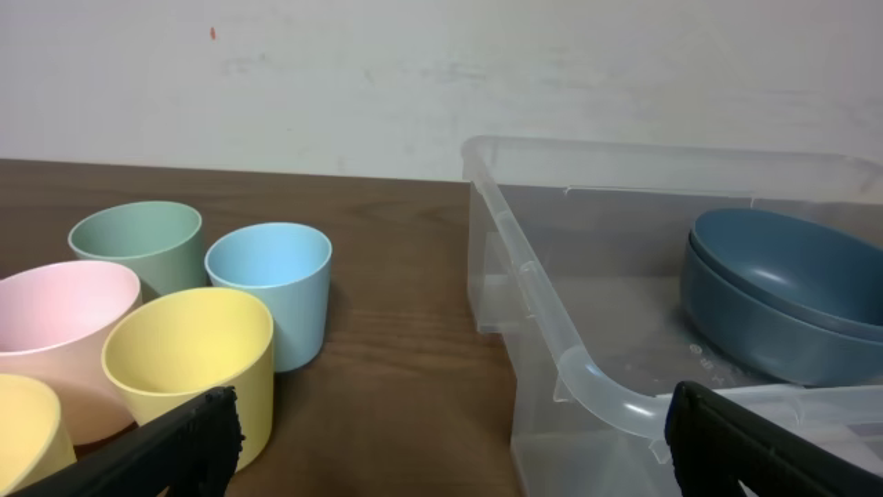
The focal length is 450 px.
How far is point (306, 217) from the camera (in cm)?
50.0
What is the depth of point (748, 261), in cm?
39.9
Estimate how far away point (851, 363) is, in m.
0.29
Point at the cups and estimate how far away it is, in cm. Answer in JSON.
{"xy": [207, 332], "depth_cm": 25.9}
